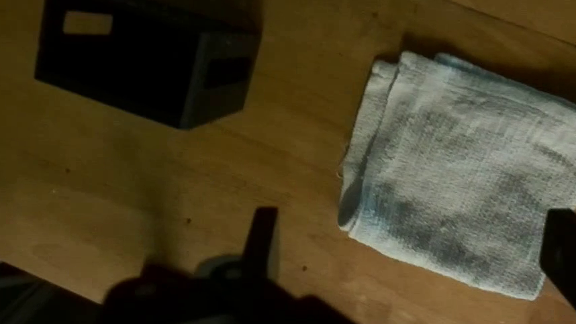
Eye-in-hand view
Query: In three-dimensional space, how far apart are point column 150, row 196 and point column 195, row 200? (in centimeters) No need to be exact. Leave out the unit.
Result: 5
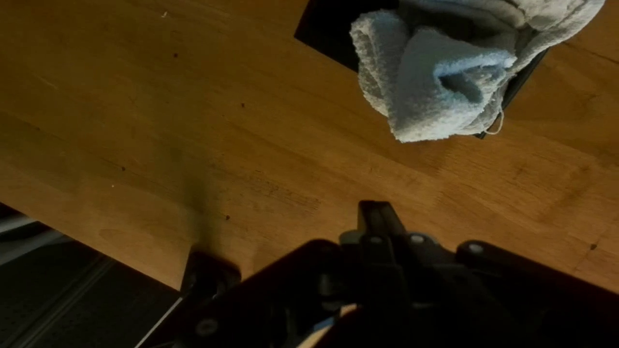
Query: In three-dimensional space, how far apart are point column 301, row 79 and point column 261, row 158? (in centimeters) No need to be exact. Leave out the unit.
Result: 10
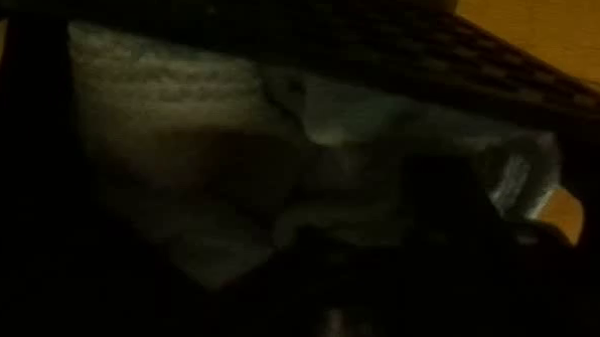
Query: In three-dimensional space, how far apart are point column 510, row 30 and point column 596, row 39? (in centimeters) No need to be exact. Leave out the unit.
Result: 3
